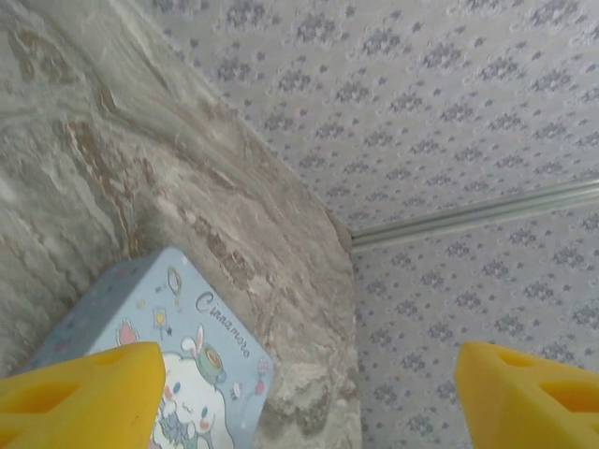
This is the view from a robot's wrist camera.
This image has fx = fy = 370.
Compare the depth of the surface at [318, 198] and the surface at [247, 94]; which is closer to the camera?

the surface at [247, 94]

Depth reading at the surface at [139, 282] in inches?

about 10.0 inches

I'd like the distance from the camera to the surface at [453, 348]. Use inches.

about 29.1 inches

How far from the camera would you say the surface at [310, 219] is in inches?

about 27.8 inches

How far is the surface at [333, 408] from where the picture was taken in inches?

about 24.3 inches

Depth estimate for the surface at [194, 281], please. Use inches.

about 11.7 inches

